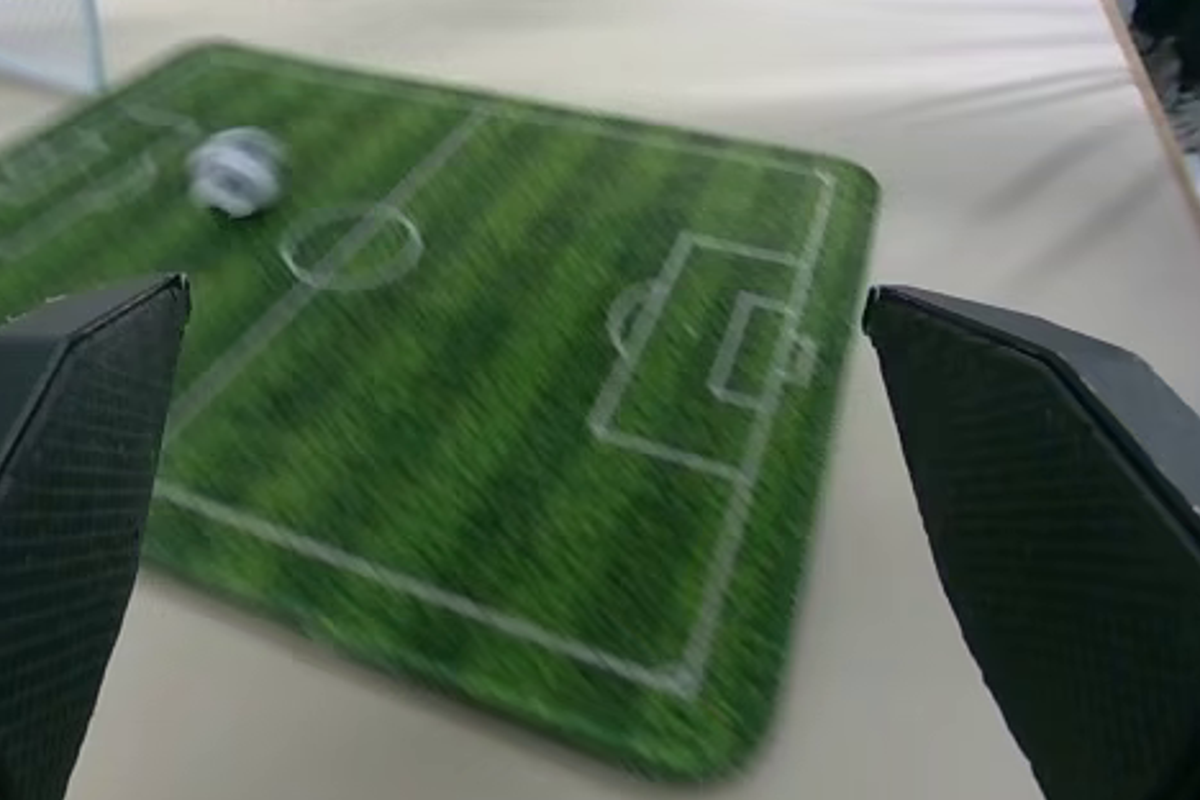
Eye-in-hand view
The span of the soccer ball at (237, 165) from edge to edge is 2.4 centimeters.
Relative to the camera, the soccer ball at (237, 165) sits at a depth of 27.1 centimeters.
